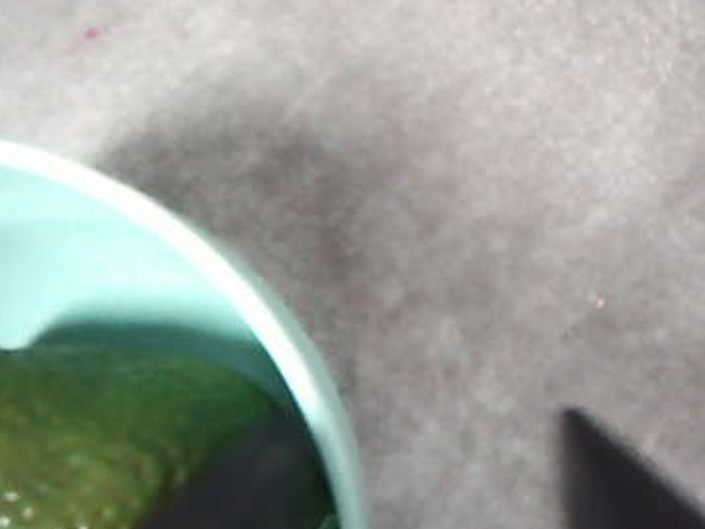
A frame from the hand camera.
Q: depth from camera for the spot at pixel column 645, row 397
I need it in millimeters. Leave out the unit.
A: 156
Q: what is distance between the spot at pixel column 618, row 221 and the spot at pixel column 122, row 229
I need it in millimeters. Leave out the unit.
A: 86
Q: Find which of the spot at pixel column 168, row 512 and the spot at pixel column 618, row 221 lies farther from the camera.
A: spot at pixel column 618, row 221
